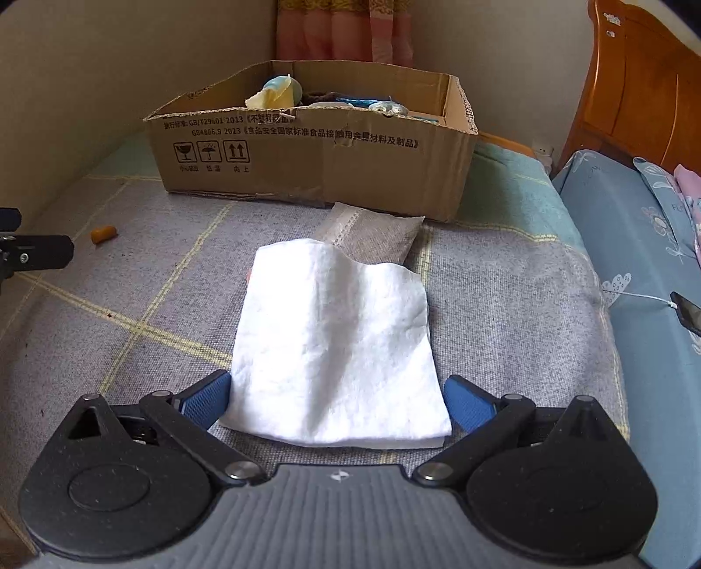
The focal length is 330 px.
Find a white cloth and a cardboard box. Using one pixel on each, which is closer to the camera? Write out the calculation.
White cloth: pixel (332, 364), depth ~ 12.9 cm
Cardboard box: pixel (213, 145), depth ~ 20.9 cm
Comparison: 12.9 < 20.9
Closer to the camera: white cloth
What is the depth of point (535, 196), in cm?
26.6
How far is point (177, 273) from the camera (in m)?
0.196
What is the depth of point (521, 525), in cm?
3.7
